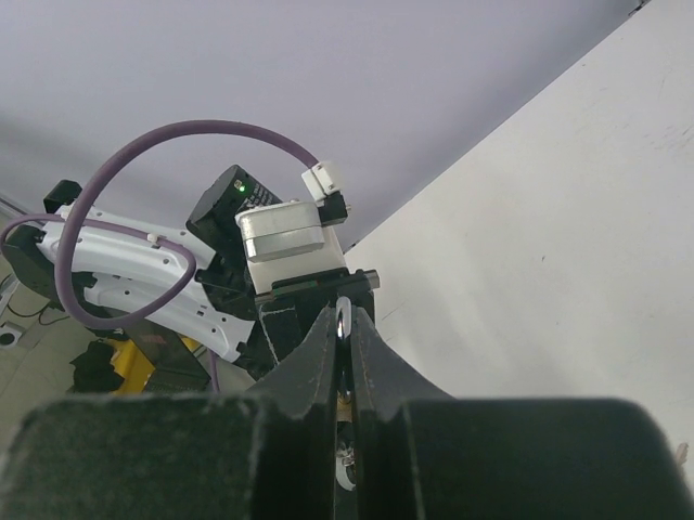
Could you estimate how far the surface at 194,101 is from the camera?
26.5 inches.
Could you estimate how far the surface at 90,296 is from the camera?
18.2 inches.
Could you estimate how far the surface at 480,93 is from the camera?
29.4 inches.
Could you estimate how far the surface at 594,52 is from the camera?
25.4 inches.
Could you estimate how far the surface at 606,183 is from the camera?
19.5 inches.
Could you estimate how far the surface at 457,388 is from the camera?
18.6 inches.
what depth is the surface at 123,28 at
23.5 inches.
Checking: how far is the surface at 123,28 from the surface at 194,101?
5.1 inches.
